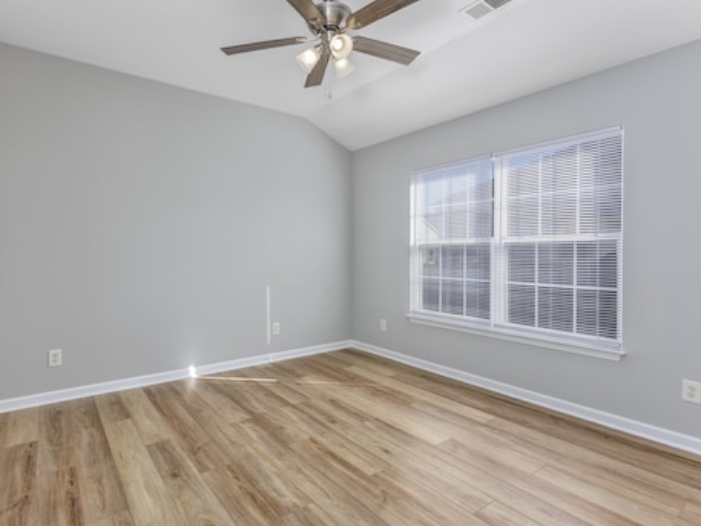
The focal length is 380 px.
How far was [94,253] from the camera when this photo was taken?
2.91 m

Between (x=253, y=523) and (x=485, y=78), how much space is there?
3.34 m

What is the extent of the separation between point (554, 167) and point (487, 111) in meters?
0.79

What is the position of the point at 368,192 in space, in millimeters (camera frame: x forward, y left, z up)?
(4602, -184, 860)

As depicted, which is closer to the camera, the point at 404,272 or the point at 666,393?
the point at 666,393

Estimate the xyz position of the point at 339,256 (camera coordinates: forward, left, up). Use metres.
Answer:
(4.71, 0.17, 0.08)

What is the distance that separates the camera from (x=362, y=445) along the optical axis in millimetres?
2415

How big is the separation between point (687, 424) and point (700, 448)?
0.13 metres

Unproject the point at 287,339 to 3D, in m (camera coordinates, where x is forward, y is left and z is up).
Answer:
(4.19, 0.74, -0.86)

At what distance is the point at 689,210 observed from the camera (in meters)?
2.54

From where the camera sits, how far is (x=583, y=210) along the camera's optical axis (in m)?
2.98

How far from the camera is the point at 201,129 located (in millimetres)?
3488

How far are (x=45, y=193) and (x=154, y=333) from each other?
4.73 ft

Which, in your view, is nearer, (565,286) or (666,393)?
(666,393)

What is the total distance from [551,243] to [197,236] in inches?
121

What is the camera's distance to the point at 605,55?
8.84 feet

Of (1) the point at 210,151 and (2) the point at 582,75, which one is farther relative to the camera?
(1) the point at 210,151

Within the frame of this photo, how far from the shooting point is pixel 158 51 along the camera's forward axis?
274 centimetres

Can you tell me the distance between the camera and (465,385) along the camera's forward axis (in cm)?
357

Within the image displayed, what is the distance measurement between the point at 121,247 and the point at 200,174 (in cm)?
100

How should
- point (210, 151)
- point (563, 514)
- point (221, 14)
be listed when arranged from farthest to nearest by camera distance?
point (210, 151), point (221, 14), point (563, 514)

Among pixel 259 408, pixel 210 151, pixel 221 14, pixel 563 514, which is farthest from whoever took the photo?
pixel 210 151

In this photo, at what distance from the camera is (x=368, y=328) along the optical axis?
4639 mm
